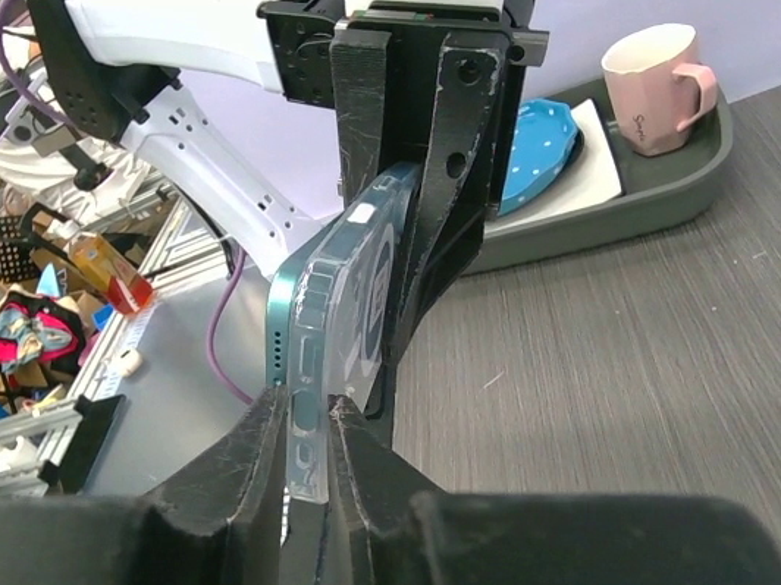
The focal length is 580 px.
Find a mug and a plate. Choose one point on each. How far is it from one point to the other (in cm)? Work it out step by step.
Mug: at (661, 88), depth ≈ 55.7 cm
Plate: at (546, 131), depth ≈ 65.4 cm
Gap in the image plane ≈ 7.4 cm
Depth gap = 65.4 − 55.7 = 9.7 cm
Total distance = √(gap in the image plane² + depth gap²) = √(7.4² + 9.7²) = 12.2 cm
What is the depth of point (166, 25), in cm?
37.0
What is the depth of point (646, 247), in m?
0.55
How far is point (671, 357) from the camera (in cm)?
46.2
